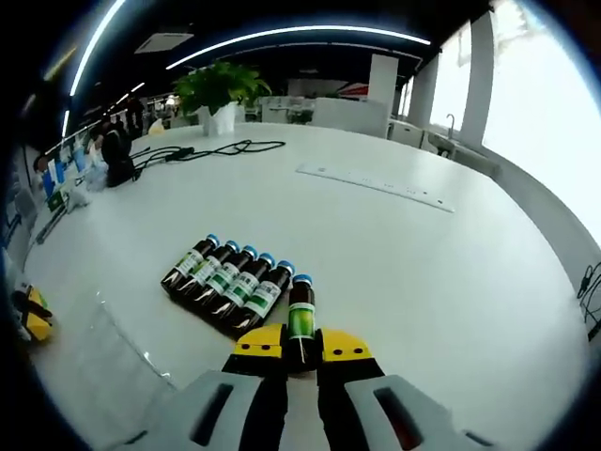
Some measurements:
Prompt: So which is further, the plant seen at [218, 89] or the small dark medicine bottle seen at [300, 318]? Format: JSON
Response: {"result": "plant"}

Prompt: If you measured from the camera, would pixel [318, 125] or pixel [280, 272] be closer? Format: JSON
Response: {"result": "pixel [280, 272]"}

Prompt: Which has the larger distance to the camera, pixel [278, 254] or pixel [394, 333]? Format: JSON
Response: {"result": "pixel [278, 254]"}

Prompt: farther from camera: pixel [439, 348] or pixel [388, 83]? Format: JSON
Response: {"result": "pixel [388, 83]"}

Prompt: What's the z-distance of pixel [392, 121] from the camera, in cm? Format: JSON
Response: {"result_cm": 243.9}

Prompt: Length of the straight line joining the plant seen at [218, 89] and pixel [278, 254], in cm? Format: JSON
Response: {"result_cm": 66.9}

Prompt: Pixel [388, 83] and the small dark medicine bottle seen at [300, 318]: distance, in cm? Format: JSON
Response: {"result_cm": 577.4}

